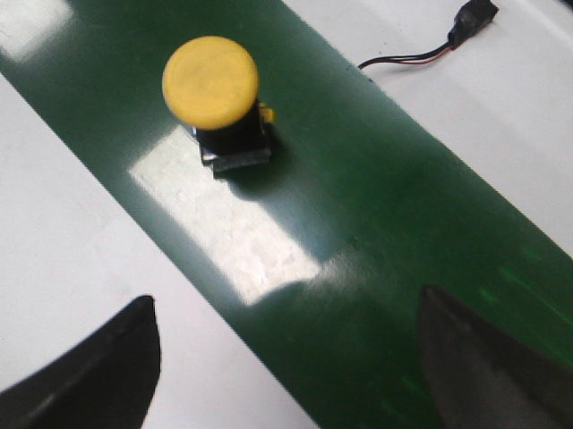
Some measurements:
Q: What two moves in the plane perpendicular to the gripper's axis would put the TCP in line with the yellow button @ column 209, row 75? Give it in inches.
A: left by 1.2 in; up by 2.3 in
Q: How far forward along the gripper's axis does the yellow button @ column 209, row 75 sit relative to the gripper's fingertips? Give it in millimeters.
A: 67 mm
